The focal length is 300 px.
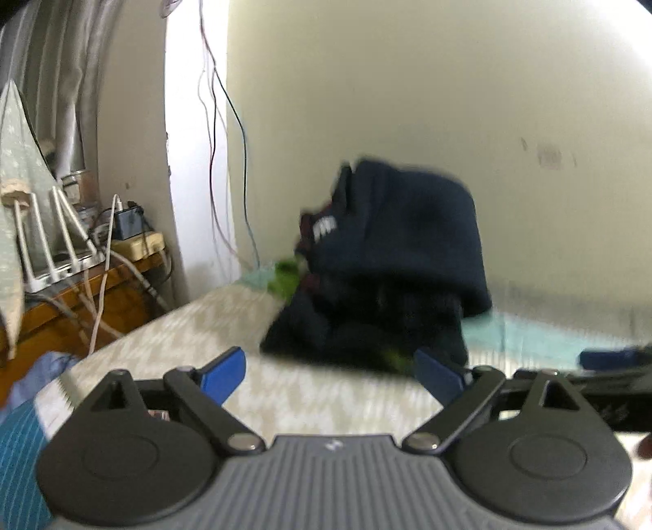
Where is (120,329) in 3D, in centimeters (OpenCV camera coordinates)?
(-41.5, 10.9, 47.1)

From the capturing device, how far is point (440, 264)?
23.3cm

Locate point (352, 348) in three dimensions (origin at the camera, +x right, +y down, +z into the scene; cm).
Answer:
(1.6, 6.5, 25.4)

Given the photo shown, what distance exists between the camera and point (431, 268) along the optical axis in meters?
0.228

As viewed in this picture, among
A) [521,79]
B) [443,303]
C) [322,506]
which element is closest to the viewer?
[322,506]

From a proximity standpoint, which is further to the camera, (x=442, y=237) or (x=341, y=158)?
(x=341, y=158)

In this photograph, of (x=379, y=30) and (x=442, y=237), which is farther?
(x=379, y=30)

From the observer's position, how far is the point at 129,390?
0.233 ft

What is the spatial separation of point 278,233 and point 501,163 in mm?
399

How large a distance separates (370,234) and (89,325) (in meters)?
0.481

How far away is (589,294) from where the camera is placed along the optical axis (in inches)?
12.83

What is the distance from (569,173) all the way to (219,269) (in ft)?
2.070

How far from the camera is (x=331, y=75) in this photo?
1.303ft

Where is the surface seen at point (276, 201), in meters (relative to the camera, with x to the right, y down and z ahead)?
(-0.103, -0.130, 0.530)

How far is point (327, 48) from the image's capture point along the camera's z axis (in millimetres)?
380

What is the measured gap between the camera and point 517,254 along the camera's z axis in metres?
0.371

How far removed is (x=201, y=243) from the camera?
531mm

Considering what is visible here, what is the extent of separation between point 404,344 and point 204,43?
594 mm

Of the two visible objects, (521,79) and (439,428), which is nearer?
(439,428)

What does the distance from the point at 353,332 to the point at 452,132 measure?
0.980 feet

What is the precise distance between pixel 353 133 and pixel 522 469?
455 millimetres

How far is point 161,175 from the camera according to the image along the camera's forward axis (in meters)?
0.449

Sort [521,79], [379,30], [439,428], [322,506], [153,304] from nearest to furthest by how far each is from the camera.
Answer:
[322,506], [439,428], [521,79], [379,30], [153,304]
